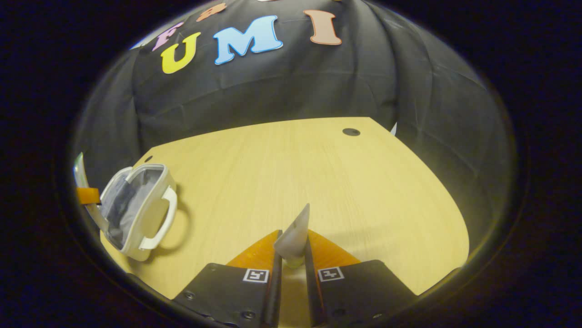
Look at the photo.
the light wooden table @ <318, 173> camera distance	29.8 cm
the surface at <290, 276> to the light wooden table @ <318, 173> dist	22.4 cm
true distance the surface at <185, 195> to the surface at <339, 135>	46.7 cm
